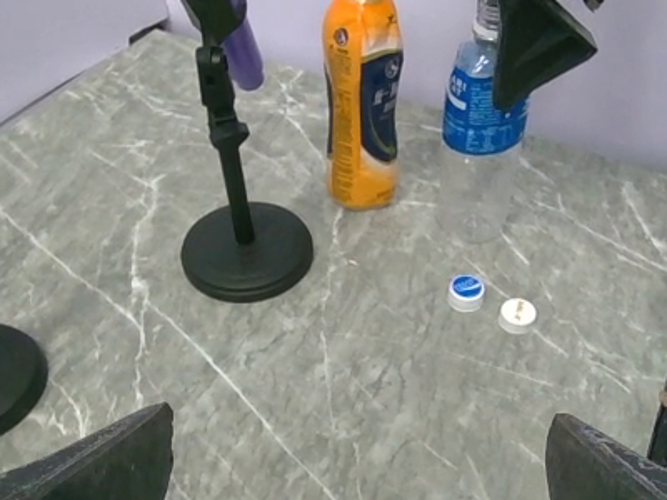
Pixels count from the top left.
1. If you cropped inward from the right edge of this photo, which would be cut off first, the white cap at x=517, y=314 or the bottle at x=362, y=34?
the white cap
2. Would the white cap at x=517, y=314 have a smaller row number than the bottle at x=362, y=34 in an image array where row 0 is the top?
no
3. In this frame rotated by 180 degrees, is the white cap at x=517, y=314 to the left or right of the bottle at x=362, y=34?
left
